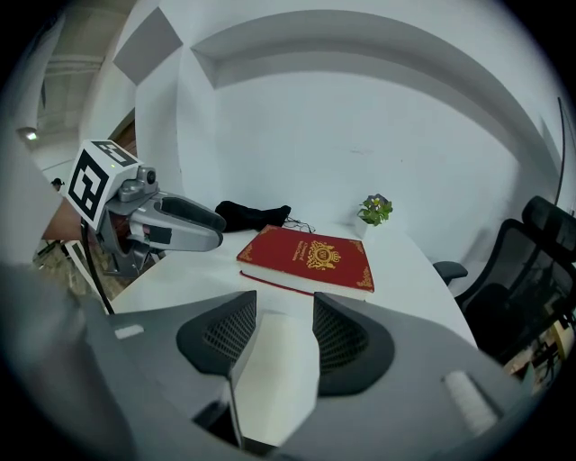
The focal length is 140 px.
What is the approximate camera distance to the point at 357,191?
0.453m

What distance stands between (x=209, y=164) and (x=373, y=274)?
0.684 metres

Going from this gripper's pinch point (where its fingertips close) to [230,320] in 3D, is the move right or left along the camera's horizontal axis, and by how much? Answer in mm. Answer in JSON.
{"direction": "left", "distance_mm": 30}

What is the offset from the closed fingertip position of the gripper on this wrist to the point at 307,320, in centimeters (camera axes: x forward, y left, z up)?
(9.4, -4.1, -10.3)

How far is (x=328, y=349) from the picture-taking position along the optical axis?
0.232 feet

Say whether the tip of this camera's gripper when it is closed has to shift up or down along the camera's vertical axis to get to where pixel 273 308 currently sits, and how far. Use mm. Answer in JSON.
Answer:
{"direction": "down", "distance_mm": 90}

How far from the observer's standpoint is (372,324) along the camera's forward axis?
0.049 metres

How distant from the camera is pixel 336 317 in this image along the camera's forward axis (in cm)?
6.7

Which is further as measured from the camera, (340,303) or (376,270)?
(376,270)

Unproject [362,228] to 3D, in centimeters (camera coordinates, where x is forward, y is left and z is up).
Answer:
(41.9, -25.0, -0.1)

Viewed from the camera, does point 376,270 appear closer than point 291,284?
No

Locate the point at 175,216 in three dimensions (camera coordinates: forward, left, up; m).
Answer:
(0.121, 0.120, 0.012)

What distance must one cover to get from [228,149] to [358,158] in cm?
50.2

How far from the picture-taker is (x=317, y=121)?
378mm

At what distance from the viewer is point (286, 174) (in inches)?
19.20

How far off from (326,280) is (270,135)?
49.2 centimetres

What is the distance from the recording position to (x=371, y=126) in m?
0.341

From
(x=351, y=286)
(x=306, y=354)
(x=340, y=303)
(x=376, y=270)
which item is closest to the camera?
(x=340, y=303)

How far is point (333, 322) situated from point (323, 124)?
0.515 metres

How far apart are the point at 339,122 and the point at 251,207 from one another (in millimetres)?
472

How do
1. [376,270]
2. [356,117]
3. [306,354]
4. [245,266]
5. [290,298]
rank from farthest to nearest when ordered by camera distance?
[356,117] > [376,270] > [245,266] > [290,298] > [306,354]

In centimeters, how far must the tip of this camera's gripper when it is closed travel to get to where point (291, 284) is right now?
15.8

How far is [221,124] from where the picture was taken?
445 millimetres

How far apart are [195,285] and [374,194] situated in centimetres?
60.4

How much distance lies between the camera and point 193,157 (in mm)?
413

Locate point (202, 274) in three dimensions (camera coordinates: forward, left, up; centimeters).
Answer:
(27.4, 19.3, -10.6)

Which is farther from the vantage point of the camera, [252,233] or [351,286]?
[252,233]
